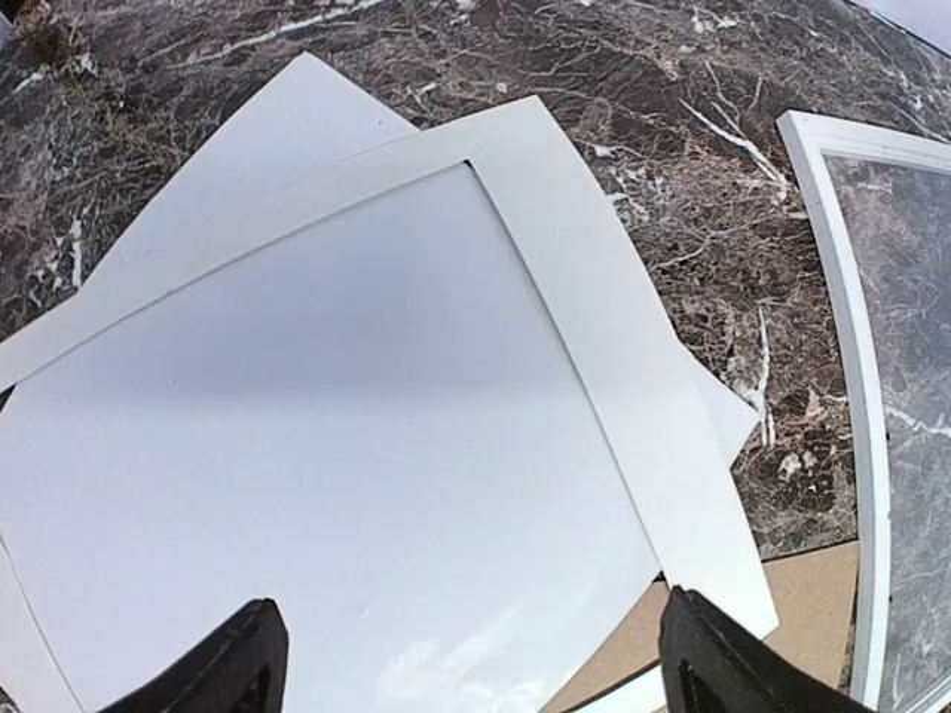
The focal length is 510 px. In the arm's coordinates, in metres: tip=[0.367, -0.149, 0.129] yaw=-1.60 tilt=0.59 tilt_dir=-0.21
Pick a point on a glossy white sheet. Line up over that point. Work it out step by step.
Glossy white sheet: at (326, 477)
Going straight down, the gripper lands at: (442, 533)
Error right in the image: about -0.048 m
Error up in the image: about 0.024 m
Image right, in the arm's axes = (cos(yaw), sin(yaw)) = (cos(-1.60), sin(-1.60)) = (-0.029, -1.000)
Image up, in the arm's axes = (-sin(yaw), cos(yaw)) = (1.000, -0.029)
Move = error right * image right + error up * image up = -0.048 * (-0.029, -1.000) + 0.024 * (1.000, -0.029) = (0.025, 0.047) m
Target = tip + move = (0.367, -0.149) + (0.025, 0.047) = (0.392, -0.102) m
Length of the move = sqrt(0.025^2 + 0.047^2) = 0.053 m
Lined up already (within 0.02 m)? 0.053 >= 0.02, so no
